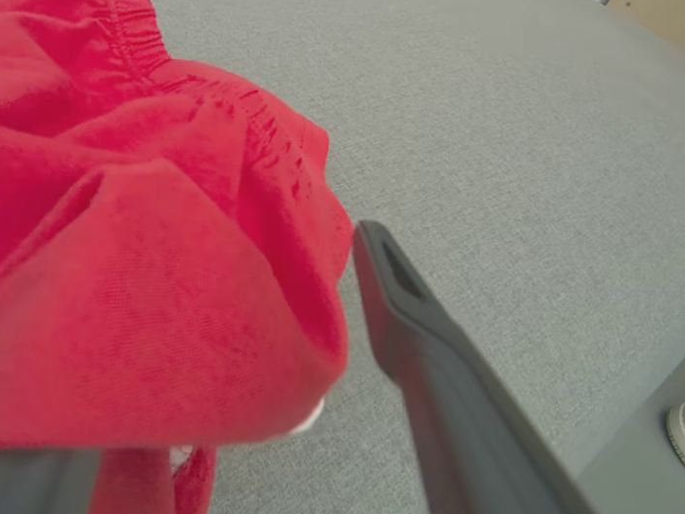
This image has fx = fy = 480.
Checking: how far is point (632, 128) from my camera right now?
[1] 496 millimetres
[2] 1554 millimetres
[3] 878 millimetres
1
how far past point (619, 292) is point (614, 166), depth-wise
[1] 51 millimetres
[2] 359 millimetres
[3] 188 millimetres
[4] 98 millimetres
4
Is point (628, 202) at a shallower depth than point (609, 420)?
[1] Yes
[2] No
2
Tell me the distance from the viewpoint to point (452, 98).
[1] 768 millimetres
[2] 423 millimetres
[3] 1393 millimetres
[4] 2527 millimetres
2
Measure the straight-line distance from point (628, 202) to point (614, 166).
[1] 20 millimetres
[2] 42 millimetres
2
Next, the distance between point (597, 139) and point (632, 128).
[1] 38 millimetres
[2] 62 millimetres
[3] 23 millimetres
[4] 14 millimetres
2
